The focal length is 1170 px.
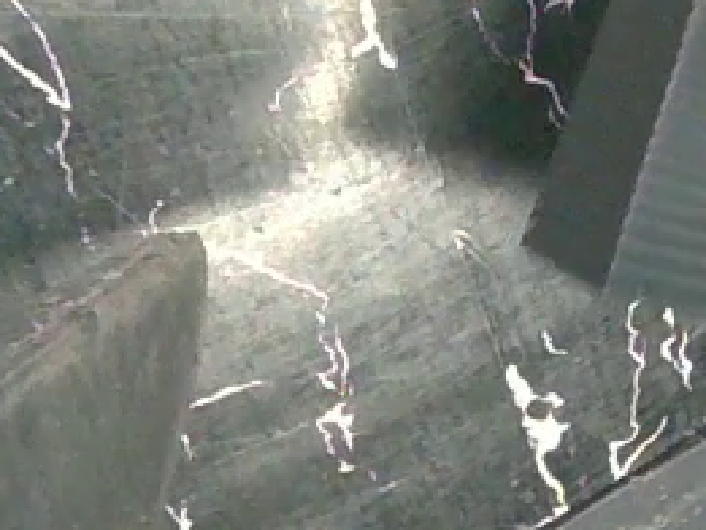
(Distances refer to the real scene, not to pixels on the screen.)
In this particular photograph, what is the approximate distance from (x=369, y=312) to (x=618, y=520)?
3.77 inches

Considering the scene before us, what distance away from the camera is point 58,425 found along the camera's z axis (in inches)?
4.52

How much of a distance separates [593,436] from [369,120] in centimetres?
10.3

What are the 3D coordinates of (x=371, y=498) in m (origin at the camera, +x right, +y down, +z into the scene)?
(0.006, 0.054, 0.282)

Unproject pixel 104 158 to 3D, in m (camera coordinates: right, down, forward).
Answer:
(-0.048, -0.022, 0.241)

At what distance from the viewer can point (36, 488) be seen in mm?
111

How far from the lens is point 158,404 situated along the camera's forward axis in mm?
143

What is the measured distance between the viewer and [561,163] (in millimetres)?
199

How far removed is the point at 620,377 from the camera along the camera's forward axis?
293mm

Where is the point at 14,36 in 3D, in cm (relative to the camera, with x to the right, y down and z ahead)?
(-6.3, -4.3, 22.9)

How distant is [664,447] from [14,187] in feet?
0.56

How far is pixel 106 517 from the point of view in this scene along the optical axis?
127 mm

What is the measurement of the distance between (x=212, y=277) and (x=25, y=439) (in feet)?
0.48

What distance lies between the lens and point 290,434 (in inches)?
10.65

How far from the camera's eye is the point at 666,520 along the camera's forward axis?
31.4 centimetres

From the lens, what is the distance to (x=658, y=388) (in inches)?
11.70
